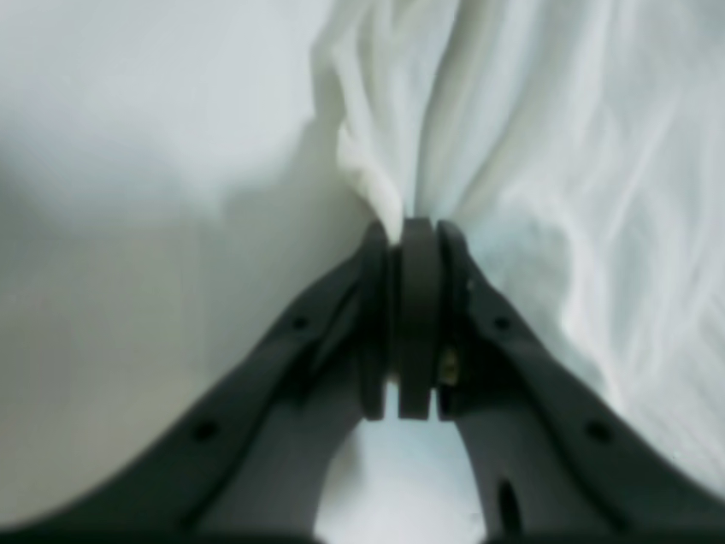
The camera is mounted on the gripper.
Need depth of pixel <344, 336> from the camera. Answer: Approximately 3.5 inches.
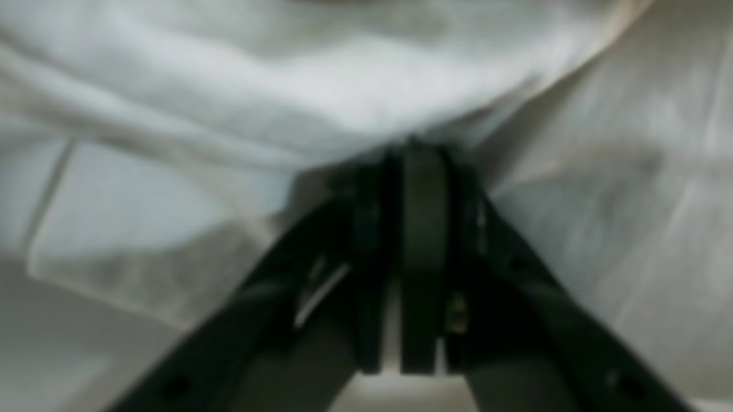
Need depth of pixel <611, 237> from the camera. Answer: Approximately 4.3 inches.
